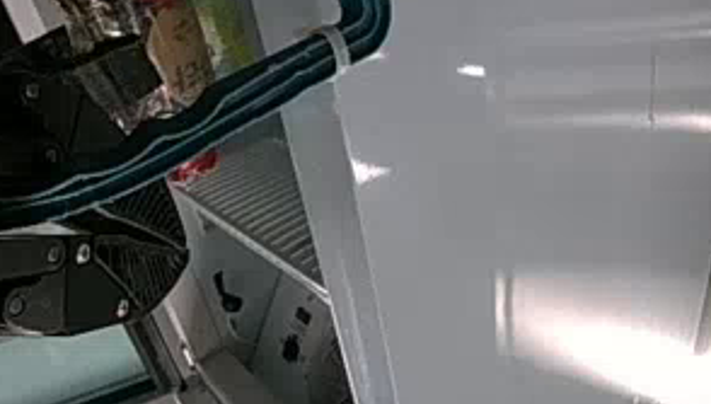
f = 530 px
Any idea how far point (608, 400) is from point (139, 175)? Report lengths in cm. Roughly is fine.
Around 53 centimetres, point to point.

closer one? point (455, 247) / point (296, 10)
Pretty sure it's point (296, 10).

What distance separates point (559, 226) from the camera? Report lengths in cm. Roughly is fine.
Around 35 centimetres.

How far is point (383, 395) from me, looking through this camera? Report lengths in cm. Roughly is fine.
Somewhere near 29 centimetres.

